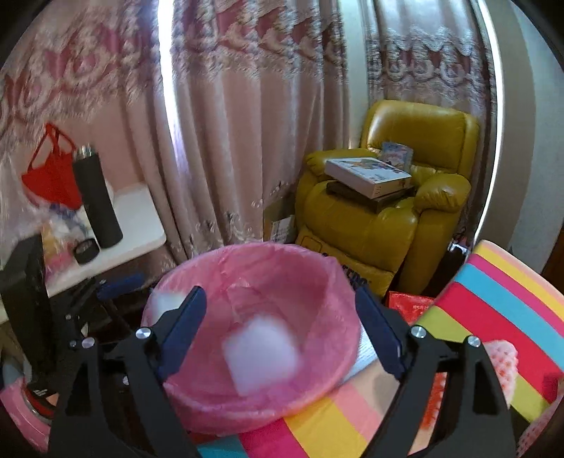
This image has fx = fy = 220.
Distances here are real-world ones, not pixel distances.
dist the spot at column 377, row 70 to the spot at column 128, row 115	68 inches
depth of the spot at column 453, row 209	25 inches
the spot at column 316, row 72 z-depth	41 inches
the spot at column 128, row 115 distance to camera	23 inches
camera-to-spot at column 377, row 70 distance	49 inches
closest to lens, the spot at column 320, row 401 or the spot at column 251, row 129	the spot at column 320, row 401
the spot at column 441, row 184 z-depth	28 inches
